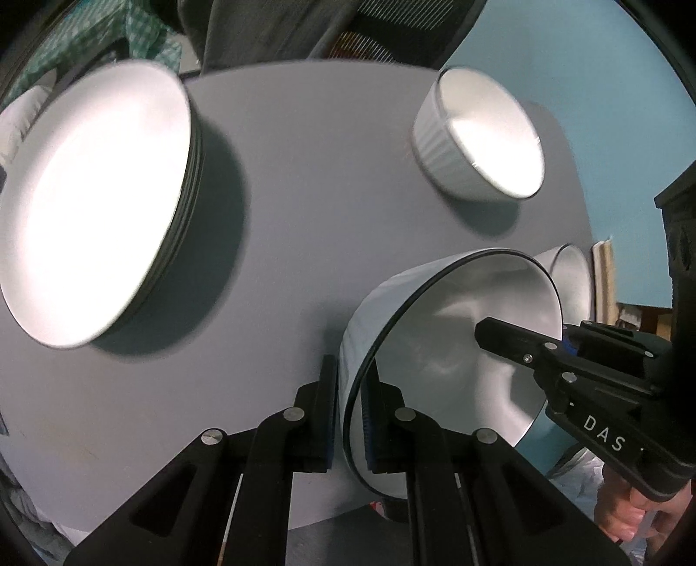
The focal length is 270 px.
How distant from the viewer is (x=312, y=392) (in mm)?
90

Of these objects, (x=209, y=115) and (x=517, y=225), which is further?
(x=517, y=225)

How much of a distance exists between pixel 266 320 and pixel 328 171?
118 mm

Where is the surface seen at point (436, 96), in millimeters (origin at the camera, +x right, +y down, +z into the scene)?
(64, -137, 141)

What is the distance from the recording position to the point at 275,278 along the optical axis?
0.180 meters

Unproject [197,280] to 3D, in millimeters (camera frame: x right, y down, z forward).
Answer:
(-104, -9, 166)

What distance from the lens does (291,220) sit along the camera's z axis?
0.181m

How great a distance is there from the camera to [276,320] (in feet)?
0.599

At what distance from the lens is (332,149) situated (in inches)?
7.28

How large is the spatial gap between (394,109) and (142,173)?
21.5 cm

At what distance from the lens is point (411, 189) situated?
208 mm

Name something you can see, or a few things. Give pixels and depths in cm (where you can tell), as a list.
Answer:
- grey round table (304, 217): 18.3 cm
- large white bowl (478, 135)

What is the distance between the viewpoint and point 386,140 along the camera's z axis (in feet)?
0.654

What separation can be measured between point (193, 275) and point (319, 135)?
0.463ft

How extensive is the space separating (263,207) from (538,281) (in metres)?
0.178

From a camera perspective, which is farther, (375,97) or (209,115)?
(375,97)

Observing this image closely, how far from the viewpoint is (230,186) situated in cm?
16.8

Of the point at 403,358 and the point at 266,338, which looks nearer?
the point at 403,358
